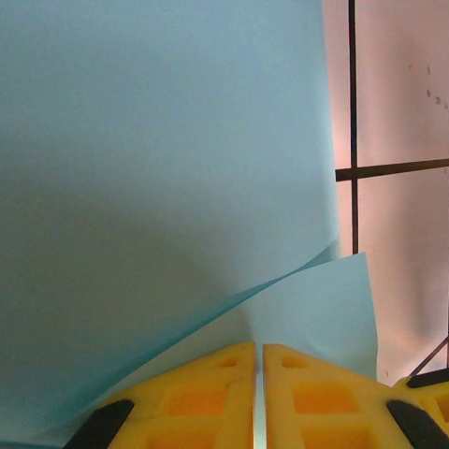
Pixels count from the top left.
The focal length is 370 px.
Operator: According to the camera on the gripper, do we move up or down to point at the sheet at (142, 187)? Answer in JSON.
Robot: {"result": "up"}
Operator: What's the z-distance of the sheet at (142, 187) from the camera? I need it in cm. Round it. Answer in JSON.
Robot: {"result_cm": 7}
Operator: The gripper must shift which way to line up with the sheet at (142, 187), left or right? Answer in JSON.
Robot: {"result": "left"}
